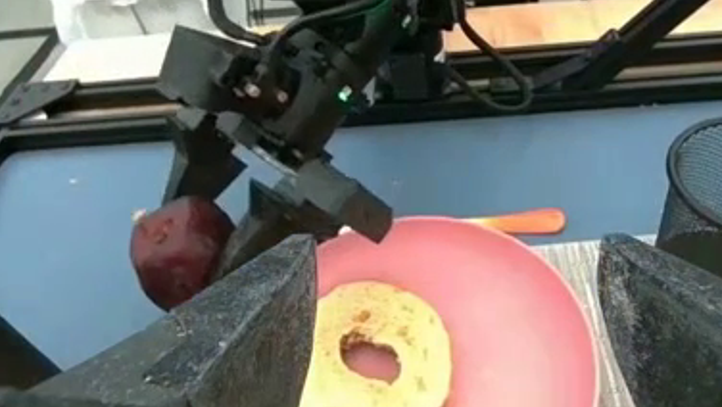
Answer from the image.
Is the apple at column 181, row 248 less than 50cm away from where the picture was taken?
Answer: Yes
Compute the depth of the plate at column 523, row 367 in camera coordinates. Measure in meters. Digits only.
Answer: 0.351
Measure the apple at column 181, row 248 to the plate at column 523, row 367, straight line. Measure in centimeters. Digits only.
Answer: 19.9
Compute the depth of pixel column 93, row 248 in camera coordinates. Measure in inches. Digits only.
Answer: 19.1
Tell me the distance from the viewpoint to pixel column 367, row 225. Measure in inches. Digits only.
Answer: 12.6
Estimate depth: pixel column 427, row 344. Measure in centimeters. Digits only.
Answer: 35.2
